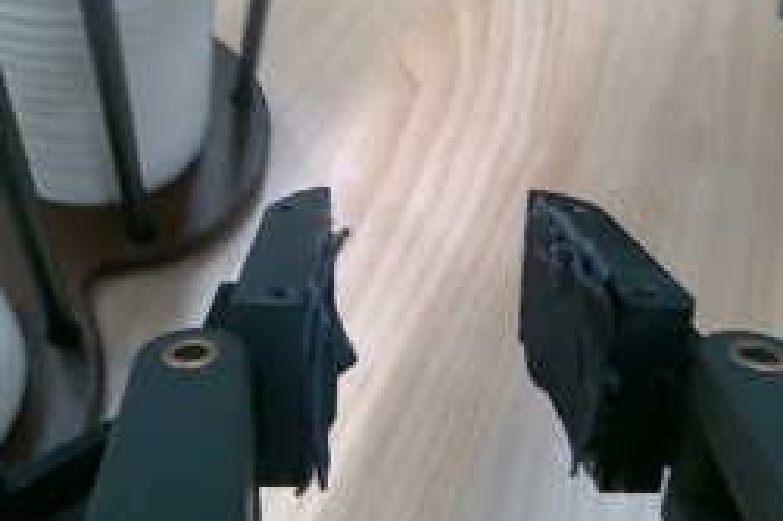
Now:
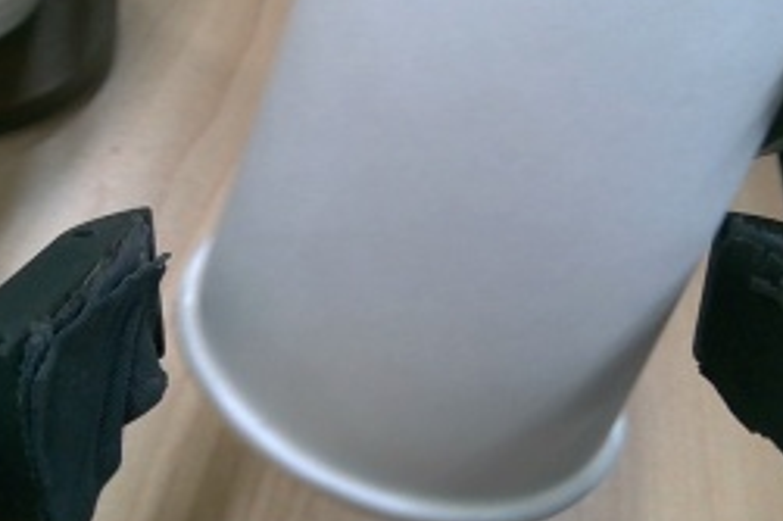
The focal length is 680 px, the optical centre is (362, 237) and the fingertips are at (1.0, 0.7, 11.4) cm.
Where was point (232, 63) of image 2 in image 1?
[369, 193]
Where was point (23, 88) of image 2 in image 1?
[185, 226]
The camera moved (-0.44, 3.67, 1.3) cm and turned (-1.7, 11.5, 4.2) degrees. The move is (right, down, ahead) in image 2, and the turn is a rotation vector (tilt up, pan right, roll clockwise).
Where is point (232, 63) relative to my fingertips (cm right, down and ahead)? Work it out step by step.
In image 1: (369, 193)
Lens distortion: small
Without the rotation = (369, 193) rotated by (1.7, -11.5, -4.2) degrees = (227, 176)
Shift in y = 176 - 63 = 113 px
Pixels from centre = 176 - 237 = -61 px
Depth = (focal length * move down - pixels from centre * move ahead) / shift = (680 * 3.67 - (-61) * 1.3) / 113 = (2495.6 - (-79.3)) / 113 = 2574.9 / 113 = 22.8 cm
Right of the camera = (x - centre x) * depth / focal length = (232 - 362) * 22.8 / 680 = -4.4 cm
Down from the camera = (y - centre y) * depth / focal length = (63 - 237) * 22.8 / 680 = -5.8 cm
From the fingertips = (right, down, depth) - fingertips = (-4.4, -5.8, 22.8) - (1.0, 0.7, 11.4) = (-5.4, -6.5, 11.4) cm
Between the fingers? no
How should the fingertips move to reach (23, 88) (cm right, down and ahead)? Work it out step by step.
In image 1: (185, 226)
Lens distortion: small
Without the rotation = (185, 226) rotated by (1.7, -11.5, -4.2) degrees = (28, 223)
Shift in y = 223 - 88 = 135 px
Pixels from centre = 223 - 237 = -14 px
Depth = (focal length * move down - pixels from centre * move ahead) / shift = (680 * 3.67 - (-14) * 1.3) / 135 = (2495.6 - (-18.2)) / 135 = 2513.8 / 135 = 18.6 cm
Right of the camera = (x - centre x) * depth / focal length = (23 - 362) * 18.6 / 680 = -9.3 cm
Down from the camera = (y - centre y) * depth / focal length = (88 - 237) * 18.6 / 680 = -4.1 cm
From the fingertips = (right, down, depth) - fingertips = (-9.3, -4.1, 18.6) - (1.0, 0.7, 11.4) = (-10.3, -4.8, 7.2) cm
Between the fingers? no
